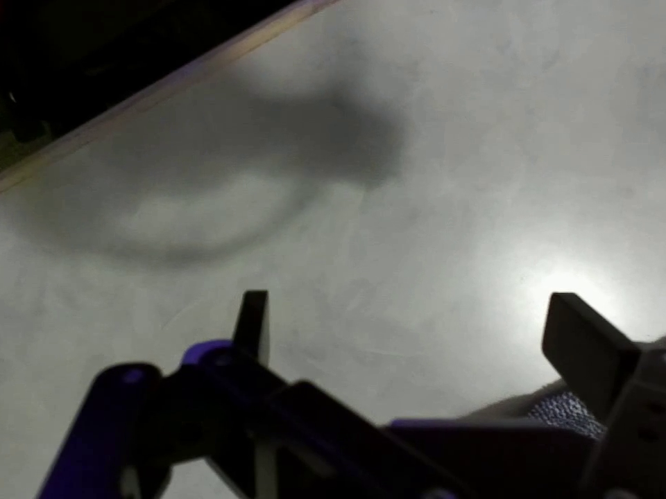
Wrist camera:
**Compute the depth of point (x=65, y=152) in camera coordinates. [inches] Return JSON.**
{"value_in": 11.3}

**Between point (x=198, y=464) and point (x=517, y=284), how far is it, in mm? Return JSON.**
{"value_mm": 226}

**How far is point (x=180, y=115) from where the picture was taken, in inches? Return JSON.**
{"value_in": 10.9}

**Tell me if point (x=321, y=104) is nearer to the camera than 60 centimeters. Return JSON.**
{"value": true}

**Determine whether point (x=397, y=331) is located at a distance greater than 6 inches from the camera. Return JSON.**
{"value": true}

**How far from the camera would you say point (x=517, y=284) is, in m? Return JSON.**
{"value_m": 0.281}

